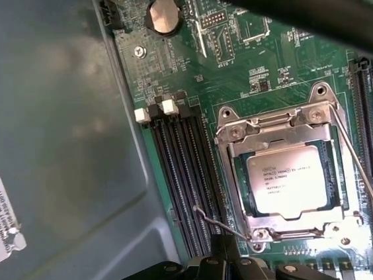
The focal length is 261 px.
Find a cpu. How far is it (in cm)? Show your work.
Pixel: (287, 179)
Endpoints: (251, 191), (323, 176)
Size in the image = √((323 - 251)² + (191 - 176)²) = 74 px
Real size ≈ 4.3 cm
Distance = focal length · real size / size in the image = 261 · 4.3 / 74 = 15.2 cm
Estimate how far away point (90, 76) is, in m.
0.152
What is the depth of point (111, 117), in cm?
16.3
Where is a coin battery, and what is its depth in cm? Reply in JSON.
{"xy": [163, 14], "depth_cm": 15.6}
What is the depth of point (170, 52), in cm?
16.6
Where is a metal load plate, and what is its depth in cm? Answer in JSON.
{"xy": [237, 136], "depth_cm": 16.0}
